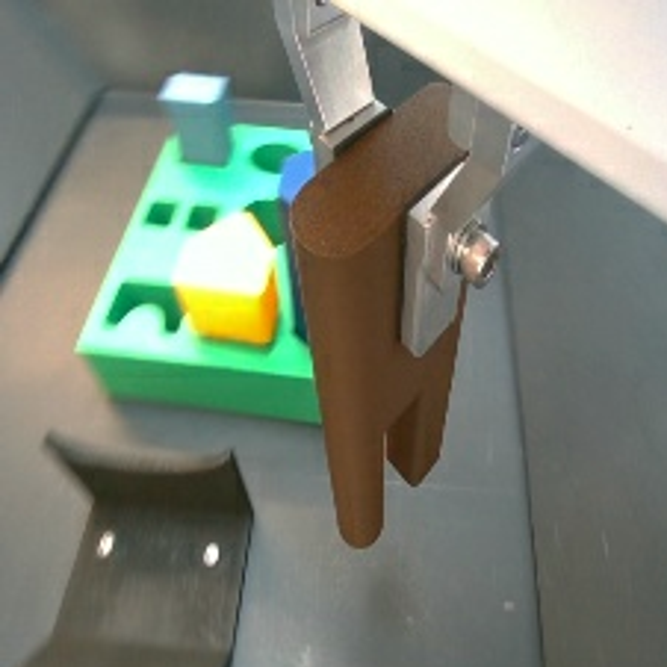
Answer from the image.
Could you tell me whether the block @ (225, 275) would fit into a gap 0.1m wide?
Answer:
Yes
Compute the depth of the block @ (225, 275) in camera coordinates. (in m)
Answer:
0.314m
